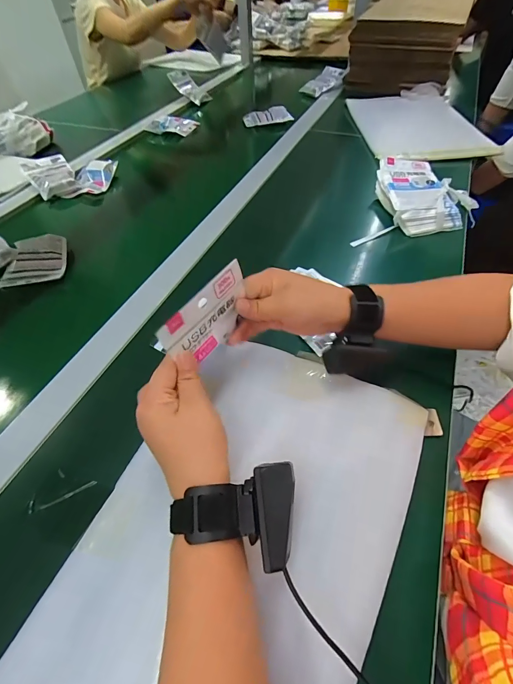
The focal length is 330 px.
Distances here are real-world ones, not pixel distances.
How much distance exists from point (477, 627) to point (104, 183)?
2.965 feet

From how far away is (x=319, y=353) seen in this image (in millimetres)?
416

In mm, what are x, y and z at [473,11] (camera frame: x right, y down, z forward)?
(846, -1289, 1268)

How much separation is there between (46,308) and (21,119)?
1.674 feet

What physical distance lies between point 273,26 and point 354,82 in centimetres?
71.6

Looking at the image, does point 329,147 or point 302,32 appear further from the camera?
point 302,32

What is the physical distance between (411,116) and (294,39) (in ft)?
2.87

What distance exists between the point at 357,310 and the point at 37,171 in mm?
814

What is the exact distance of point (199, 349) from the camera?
0.995 ft

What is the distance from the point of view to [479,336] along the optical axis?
1.168 ft

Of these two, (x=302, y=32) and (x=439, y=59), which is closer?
(x=439, y=59)

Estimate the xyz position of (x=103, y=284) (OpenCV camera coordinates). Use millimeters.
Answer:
(-429, -161, 917)

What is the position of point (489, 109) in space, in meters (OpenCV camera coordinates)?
(0.731, -0.730, 1.022)

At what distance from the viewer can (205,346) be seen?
308 mm

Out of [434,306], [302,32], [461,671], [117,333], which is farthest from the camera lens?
[302,32]

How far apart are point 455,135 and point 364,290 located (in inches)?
39.28

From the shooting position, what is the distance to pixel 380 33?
93.0 centimetres

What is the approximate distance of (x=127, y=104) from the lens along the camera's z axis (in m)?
1.18

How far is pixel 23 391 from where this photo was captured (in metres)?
0.71

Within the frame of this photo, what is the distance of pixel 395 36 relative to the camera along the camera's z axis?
92.9cm

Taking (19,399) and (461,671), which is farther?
(19,399)

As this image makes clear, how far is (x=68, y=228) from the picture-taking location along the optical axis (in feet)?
2.60

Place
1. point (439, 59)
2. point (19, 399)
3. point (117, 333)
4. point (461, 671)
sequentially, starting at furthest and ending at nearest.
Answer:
point (439, 59) → point (19, 399) → point (117, 333) → point (461, 671)
